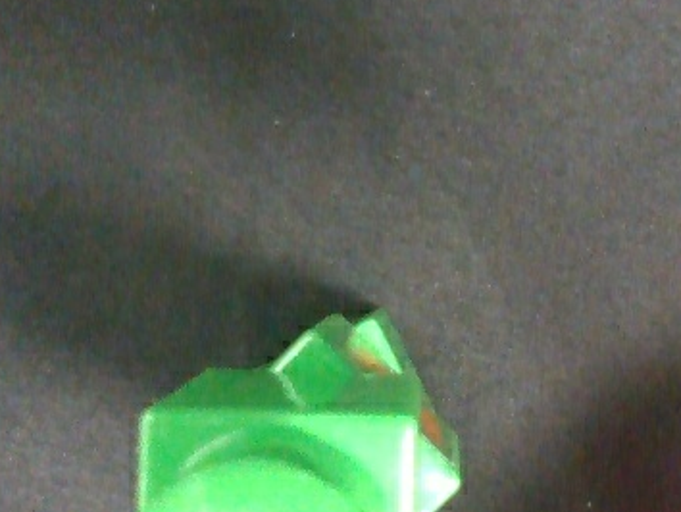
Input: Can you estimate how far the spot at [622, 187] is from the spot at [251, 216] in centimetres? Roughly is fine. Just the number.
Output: 8
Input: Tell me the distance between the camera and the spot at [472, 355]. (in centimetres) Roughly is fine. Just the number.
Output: 24
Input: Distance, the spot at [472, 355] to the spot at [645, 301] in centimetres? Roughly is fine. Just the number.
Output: 4
